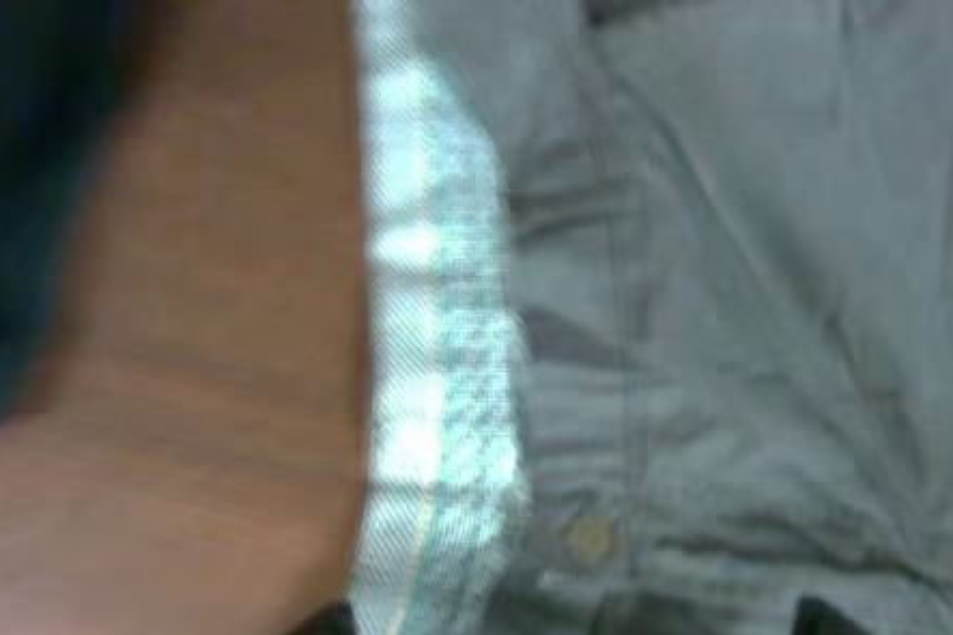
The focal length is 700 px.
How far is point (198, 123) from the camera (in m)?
0.222
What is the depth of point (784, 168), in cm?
27.5
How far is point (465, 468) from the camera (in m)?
0.237
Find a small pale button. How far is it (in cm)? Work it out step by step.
Location: (590, 537)
Endpoints: (572, 520), (608, 557)
Size in pixels = √((608 − 572)² + (557 − 520)²) = 52 px
True size ≈ 1.9 cm
Distance from the camera = focal length × true size ÷ size in pixels = 700 × 1.9 ÷ 52 = 25.6 cm
